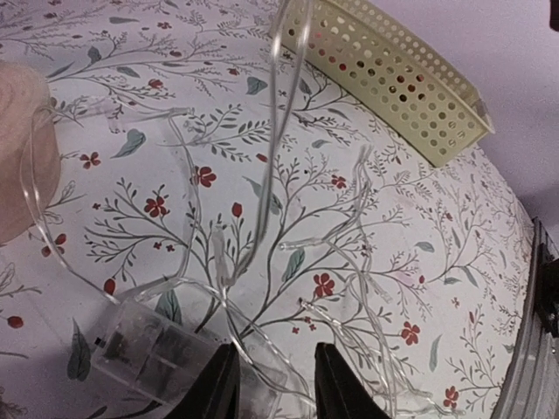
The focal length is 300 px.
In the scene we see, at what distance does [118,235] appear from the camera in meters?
0.133

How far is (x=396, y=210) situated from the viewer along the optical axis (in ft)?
0.776

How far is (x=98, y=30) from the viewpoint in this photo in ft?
0.693

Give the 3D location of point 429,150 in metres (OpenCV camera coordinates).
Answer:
(0.175, -0.063, 0.308)

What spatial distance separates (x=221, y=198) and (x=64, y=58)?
0.181 metres

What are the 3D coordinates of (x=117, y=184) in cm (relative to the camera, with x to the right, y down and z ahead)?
(-8.7, -1.1, 14.7)

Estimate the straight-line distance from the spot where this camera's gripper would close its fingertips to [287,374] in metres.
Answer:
0.048

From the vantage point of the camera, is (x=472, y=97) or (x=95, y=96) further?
(x=472, y=97)

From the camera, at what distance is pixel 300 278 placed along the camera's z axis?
0.163m

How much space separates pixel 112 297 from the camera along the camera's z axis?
116mm

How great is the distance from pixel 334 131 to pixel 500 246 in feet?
0.855

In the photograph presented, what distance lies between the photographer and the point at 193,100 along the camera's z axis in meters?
0.207

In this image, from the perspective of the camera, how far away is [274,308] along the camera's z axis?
147 millimetres

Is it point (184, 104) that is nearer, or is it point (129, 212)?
point (129, 212)

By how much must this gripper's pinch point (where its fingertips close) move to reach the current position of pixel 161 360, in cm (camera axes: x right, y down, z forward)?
(-4.9, 1.3, 1.3)

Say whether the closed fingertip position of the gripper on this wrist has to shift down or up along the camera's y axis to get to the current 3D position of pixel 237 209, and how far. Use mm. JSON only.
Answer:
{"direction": "up", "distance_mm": 50}

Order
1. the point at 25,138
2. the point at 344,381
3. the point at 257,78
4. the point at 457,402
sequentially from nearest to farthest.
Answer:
the point at 344,381 → the point at 25,138 → the point at 457,402 → the point at 257,78

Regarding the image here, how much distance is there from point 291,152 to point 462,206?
226 mm

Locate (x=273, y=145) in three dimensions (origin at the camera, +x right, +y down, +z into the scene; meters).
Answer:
(-0.002, -0.044, 0.216)

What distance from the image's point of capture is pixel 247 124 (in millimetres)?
217

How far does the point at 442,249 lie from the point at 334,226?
0.120 meters

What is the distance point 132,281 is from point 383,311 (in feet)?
0.484

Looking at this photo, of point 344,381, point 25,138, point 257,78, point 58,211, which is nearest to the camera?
point 344,381

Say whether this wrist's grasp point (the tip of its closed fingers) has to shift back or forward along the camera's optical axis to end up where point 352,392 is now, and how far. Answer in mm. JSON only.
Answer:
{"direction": "back", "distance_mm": 31}

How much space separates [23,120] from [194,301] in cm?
11.3

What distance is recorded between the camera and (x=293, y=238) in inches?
6.96

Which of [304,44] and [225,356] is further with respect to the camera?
[304,44]
